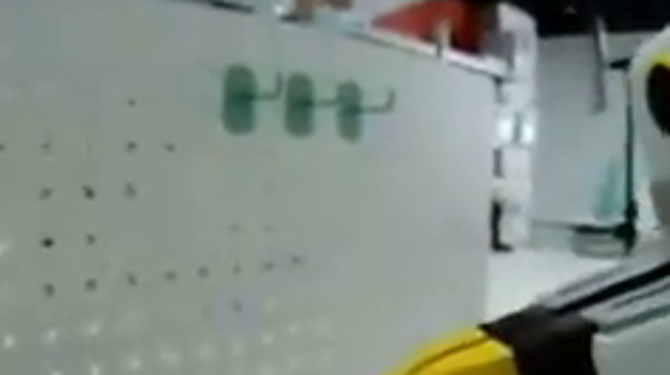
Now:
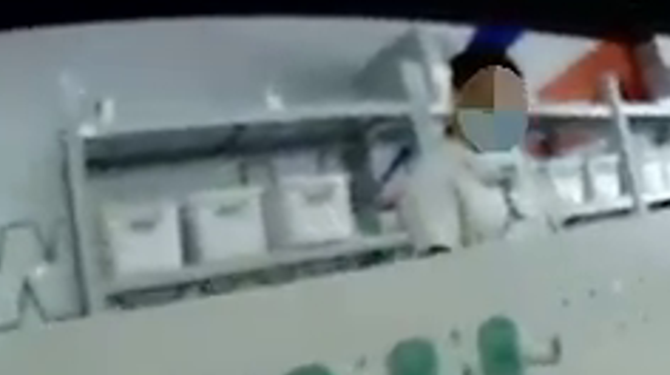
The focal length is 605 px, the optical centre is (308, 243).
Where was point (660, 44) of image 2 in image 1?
[501, 10]
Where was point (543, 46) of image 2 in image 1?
out of view
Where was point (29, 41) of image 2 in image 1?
out of view
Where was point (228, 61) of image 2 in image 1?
out of view
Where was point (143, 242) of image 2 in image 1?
out of view
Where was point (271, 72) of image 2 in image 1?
out of view
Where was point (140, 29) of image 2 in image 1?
out of view
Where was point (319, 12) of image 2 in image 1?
out of view
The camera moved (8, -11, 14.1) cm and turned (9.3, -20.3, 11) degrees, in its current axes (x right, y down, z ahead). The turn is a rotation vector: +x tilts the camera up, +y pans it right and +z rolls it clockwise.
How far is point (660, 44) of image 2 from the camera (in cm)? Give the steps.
Same point in image 1: (501, 10)
Lens distortion: too large to triangulate
Estimated depth ≈ 383.7 cm
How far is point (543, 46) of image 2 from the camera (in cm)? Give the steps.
Same point in image 1: out of view, so can't triangulate
Estimated depth ≈ 376.2 cm
